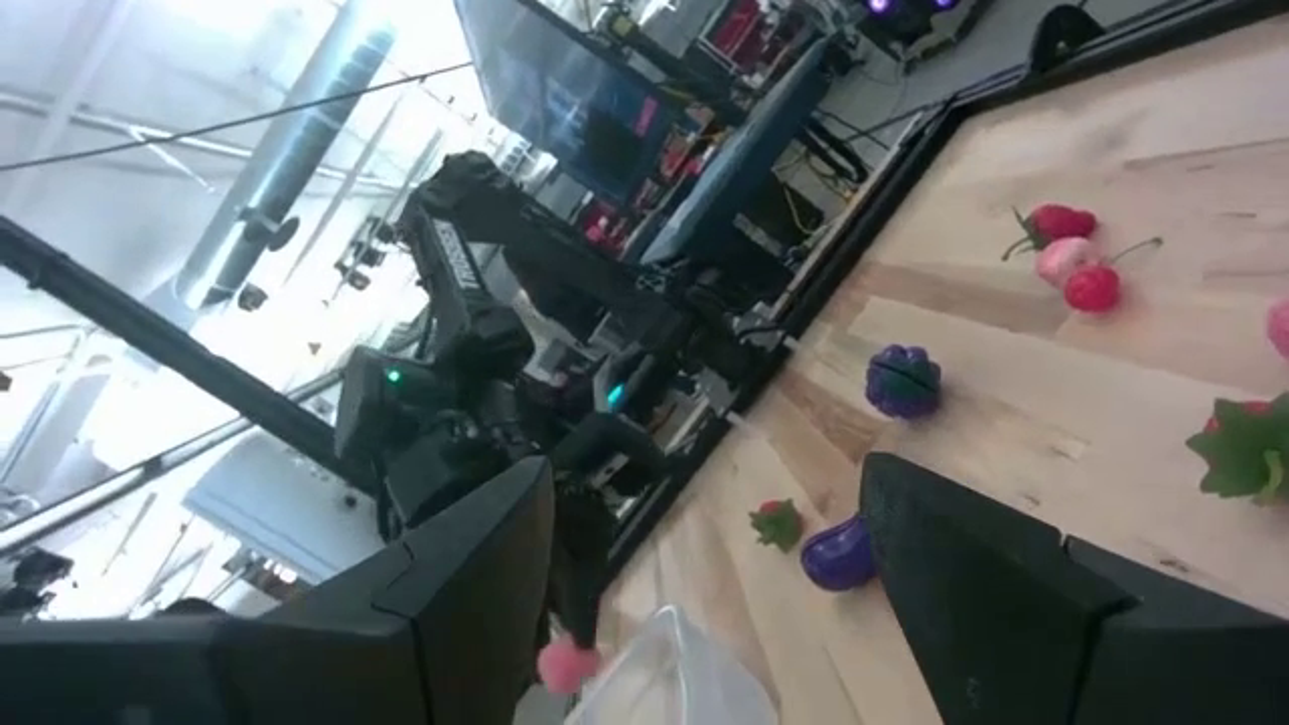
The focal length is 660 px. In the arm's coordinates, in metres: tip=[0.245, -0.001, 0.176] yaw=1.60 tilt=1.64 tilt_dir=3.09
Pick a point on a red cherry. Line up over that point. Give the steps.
Red cherry: at (1094, 280)
Spot straight below the gripper: below the image
Gap right in the image ≈ 0.144 m
Gap up in the image ≈ 0.243 m
Image right, in the arm's axes = (cos(yaw), sin(yaw)) = (cos(1.60), sin(1.60)) = (-0.029, 1.000)
Image up, in the arm's axes = (-sin(yaw), cos(yaw)) = (-1.000, -0.029)
Move = gap right × image right + gap up × image up = 0.144 × (-0.029, 1.000) + 0.243 × (-1.000, -0.029) = (-0.247, 0.137) m
Target = tip + move = (0.245, -0.001) + (-0.247, 0.137) = (-0.002, 0.136) m
Distance to move = √((-0.247)² + 0.137²) = 0.282 m
Lined up already (within 0.02 m)? 0.282 ≥ 0.02, so no
